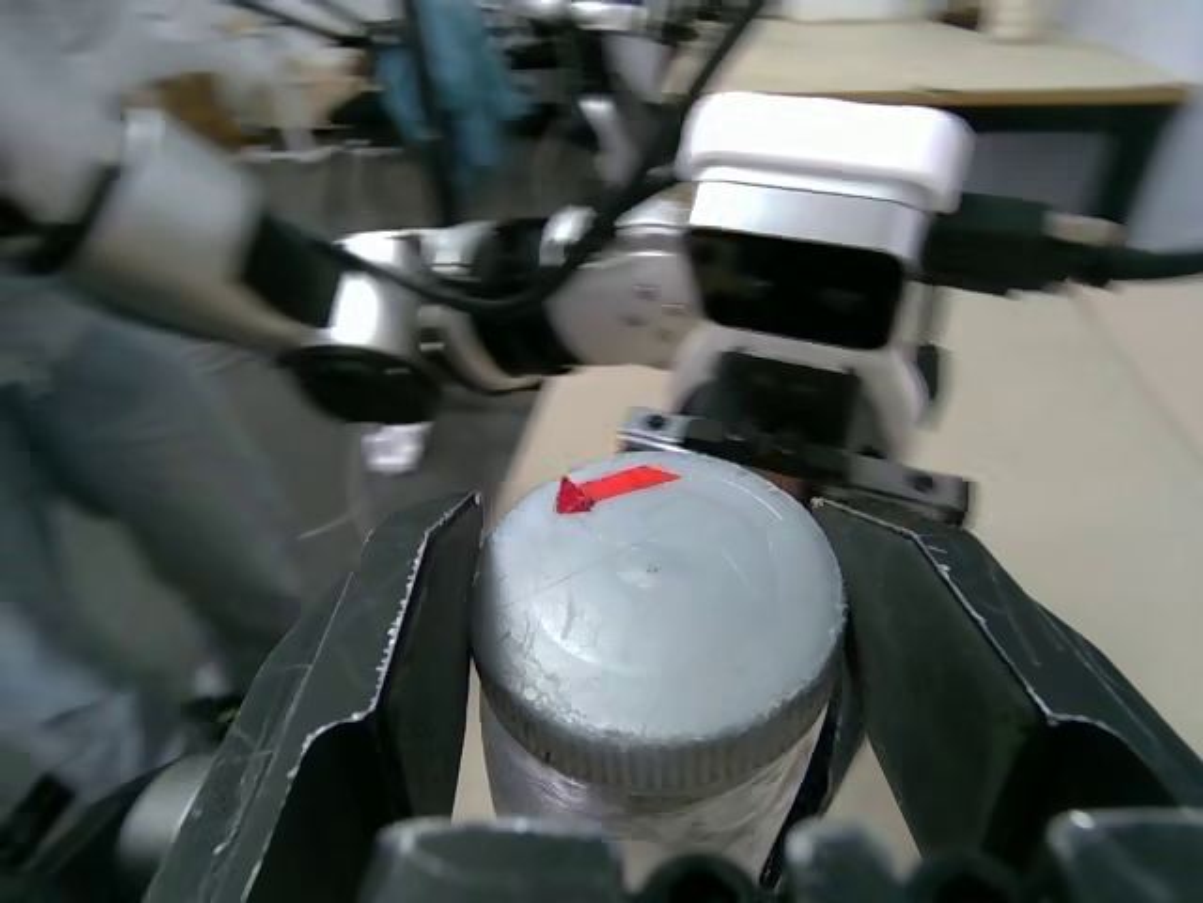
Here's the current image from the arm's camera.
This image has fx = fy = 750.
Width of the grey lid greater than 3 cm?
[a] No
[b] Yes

b

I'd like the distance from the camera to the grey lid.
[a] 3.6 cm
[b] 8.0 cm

b

